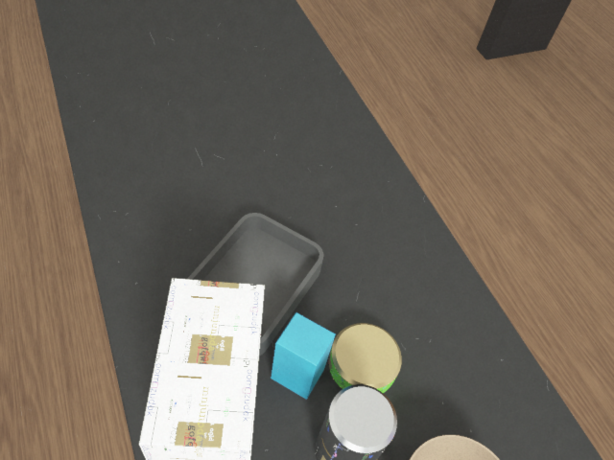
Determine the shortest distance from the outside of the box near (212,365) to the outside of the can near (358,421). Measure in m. roughly 0.07 meters
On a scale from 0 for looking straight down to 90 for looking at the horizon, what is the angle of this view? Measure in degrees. roughly 37°
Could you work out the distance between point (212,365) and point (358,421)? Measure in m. roughly 0.16 meters
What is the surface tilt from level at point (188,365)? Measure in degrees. roughly 0°
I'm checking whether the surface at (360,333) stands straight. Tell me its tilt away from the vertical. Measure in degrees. roughly 90°
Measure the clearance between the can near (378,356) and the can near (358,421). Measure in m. roughly 0.03 meters
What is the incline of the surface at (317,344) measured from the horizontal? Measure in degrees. roughly 0°
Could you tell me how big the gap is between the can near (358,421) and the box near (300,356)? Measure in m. roughly 0.04 meters
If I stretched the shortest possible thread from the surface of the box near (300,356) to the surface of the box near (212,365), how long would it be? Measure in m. roughly 0.02 meters
